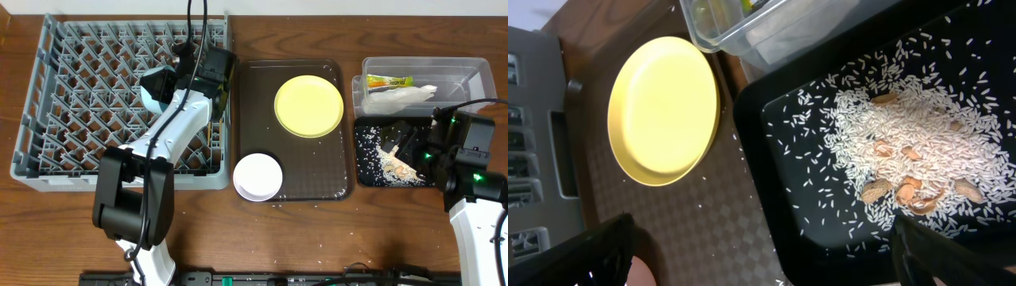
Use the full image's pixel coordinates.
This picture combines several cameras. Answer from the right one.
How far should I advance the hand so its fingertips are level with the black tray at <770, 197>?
0.131m.
